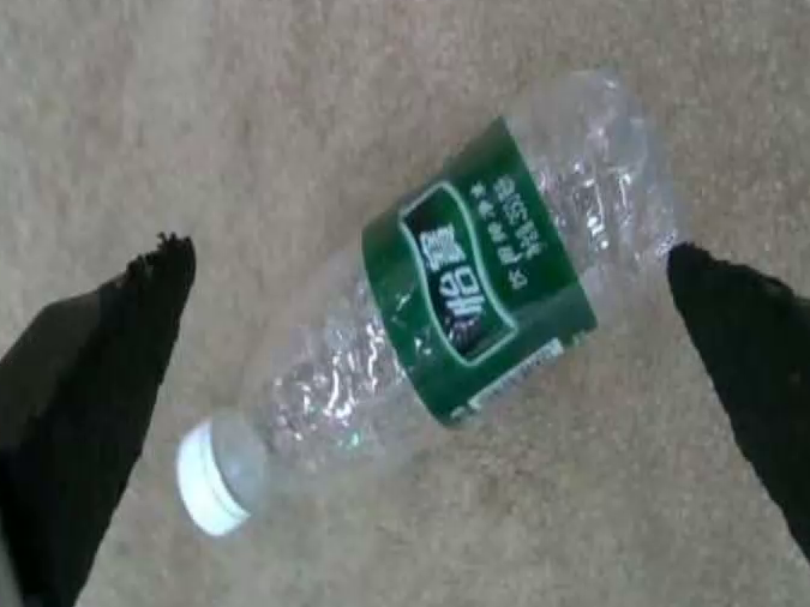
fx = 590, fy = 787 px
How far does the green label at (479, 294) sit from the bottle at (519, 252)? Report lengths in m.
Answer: 0.015
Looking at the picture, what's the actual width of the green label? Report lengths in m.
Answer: 0.055
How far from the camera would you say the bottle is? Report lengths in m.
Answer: 0.171
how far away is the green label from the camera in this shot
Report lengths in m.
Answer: 0.174
